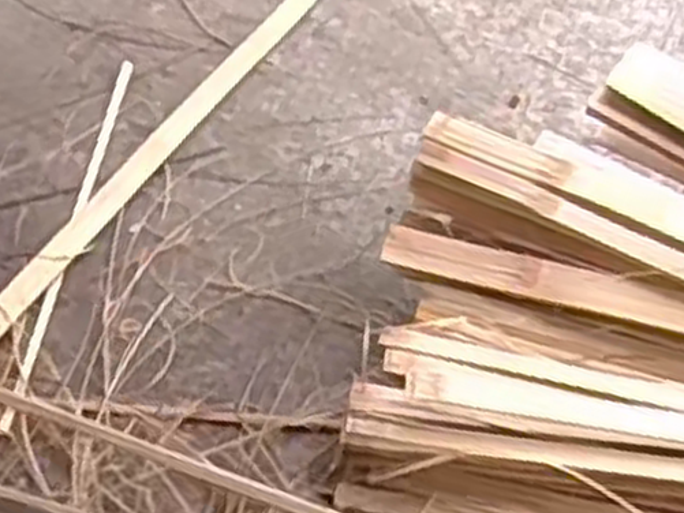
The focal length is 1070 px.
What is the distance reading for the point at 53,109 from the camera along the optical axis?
112.3cm

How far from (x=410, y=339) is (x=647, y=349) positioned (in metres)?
0.189

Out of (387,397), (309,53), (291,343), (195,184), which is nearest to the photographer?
(387,397)

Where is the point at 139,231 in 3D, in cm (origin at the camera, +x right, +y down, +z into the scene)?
(-19.3, -2.4, 102.9)

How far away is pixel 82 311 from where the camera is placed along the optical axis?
38.24 inches

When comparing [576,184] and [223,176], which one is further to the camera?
[223,176]

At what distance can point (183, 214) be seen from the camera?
104.3 cm

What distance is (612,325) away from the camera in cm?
85.4

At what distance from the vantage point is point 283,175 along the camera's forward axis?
1072 millimetres

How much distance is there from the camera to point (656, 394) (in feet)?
2.691

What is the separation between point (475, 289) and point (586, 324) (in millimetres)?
96

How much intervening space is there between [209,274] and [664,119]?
16.71 inches

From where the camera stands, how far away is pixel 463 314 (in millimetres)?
870

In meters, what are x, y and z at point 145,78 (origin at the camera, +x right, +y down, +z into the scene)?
(-0.207, -0.187, 1.141)

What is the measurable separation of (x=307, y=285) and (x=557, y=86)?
361mm

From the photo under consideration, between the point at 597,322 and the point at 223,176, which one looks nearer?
the point at 597,322

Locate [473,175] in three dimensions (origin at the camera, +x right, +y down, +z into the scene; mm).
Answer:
(107, -66, 882)

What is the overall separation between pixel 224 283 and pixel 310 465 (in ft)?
0.688

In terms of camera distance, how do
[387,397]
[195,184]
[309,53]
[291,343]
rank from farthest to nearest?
[309,53], [195,184], [291,343], [387,397]

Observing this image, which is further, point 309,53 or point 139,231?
point 309,53

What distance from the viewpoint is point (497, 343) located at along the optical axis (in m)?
0.848

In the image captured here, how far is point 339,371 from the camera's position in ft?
3.051

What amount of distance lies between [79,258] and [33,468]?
218mm
